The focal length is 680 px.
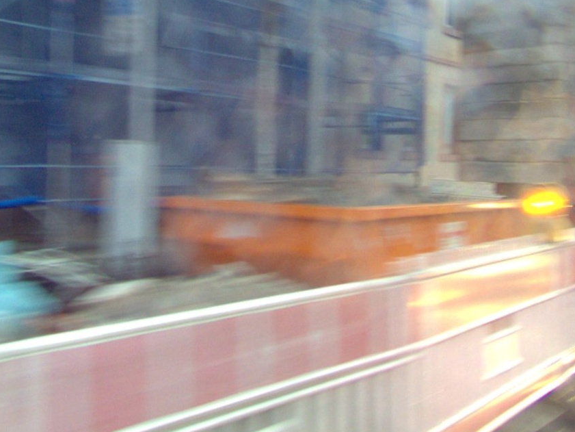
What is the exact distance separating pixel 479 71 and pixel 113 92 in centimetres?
599

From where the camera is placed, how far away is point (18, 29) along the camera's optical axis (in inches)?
371

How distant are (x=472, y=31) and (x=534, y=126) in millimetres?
1843

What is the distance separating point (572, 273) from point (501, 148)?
22.2 ft

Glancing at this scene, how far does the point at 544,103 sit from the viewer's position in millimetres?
11418

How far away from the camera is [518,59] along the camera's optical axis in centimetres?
1154

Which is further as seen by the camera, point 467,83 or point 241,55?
point 241,55

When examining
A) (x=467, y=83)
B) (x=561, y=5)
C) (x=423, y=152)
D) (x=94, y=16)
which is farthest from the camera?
(x=423, y=152)

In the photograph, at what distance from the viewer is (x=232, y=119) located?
44.4 ft

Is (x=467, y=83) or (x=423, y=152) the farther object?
(x=423, y=152)

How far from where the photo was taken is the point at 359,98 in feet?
56.4

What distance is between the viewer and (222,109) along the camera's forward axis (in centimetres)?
1084

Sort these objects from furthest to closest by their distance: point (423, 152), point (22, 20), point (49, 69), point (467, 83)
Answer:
point (423, 152) → point (467, 83) → point (22, 20) → point (49, 69)

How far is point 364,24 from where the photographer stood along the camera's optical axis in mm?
17188

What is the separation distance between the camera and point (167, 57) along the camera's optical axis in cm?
990

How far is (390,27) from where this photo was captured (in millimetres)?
18087

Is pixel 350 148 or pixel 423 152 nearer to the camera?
pixel 350 148

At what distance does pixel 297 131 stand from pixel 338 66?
451 cm

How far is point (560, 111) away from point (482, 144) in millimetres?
1167

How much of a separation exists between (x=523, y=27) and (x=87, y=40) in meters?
6.73

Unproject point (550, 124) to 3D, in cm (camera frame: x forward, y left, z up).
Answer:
(1140, -385, 137)

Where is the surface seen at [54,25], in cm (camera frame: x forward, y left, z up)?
(813, 294, 232)

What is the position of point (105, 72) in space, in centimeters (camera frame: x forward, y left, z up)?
(890, 246, 187)
